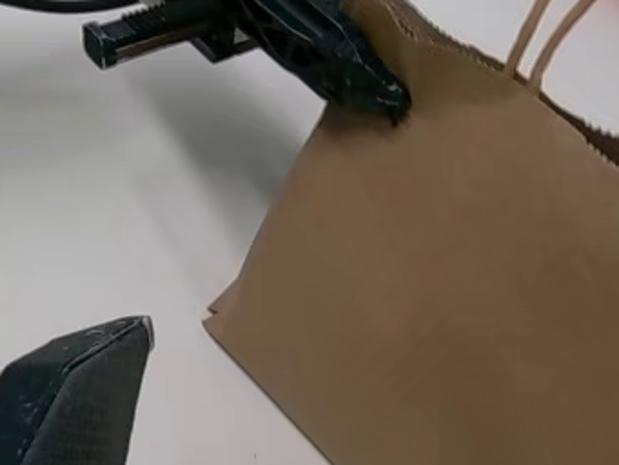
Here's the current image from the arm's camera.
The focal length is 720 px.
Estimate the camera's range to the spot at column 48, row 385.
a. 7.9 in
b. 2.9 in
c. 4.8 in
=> b
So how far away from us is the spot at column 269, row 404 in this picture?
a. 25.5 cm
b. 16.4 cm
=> a
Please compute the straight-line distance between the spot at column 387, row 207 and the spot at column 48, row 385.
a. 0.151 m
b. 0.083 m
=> a
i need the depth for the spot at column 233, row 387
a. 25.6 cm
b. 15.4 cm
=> a
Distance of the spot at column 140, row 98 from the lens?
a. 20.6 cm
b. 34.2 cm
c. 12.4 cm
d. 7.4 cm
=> b
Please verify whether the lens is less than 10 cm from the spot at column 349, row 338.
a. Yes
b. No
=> b
